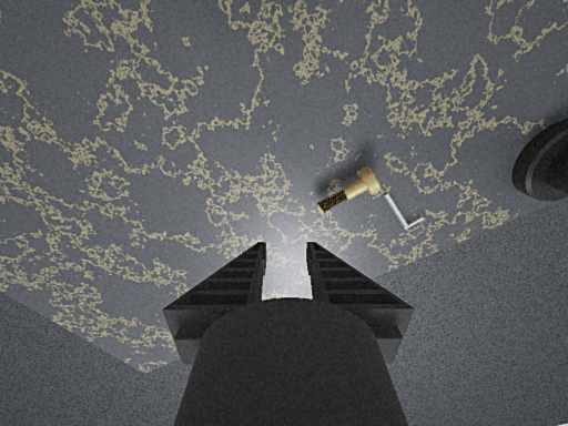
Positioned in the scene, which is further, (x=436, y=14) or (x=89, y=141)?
(x=89, y=141)

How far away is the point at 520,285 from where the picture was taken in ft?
4.938

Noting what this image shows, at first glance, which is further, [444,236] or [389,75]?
[444,236]

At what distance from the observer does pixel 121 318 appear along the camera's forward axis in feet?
1.209

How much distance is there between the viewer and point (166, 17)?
0.190 metres

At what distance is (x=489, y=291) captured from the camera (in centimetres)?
152.1

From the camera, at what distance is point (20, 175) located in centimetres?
25.0

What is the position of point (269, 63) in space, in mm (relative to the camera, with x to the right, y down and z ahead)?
(-13, -134, 208)

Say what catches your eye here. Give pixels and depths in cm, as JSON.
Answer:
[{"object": "bolt", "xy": [353, 189], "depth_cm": 24.8}, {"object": "hex key", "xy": [399, 214], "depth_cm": 28.4}]

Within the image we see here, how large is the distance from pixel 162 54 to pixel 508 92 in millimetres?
327

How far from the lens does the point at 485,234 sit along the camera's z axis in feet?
4.236

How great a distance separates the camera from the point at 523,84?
0.224m

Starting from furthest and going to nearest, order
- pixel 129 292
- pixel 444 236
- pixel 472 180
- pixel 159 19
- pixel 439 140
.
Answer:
pixel 129 292
pixel 444 236
pixel 472 180
pixel 439 140
pixel 159 19

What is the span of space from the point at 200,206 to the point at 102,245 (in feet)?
0.474

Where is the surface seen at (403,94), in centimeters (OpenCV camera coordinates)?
(11.5, -11.4, 22.4)

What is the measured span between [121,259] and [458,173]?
1.424 feet

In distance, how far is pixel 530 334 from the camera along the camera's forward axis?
1778mm

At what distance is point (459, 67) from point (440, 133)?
59mm
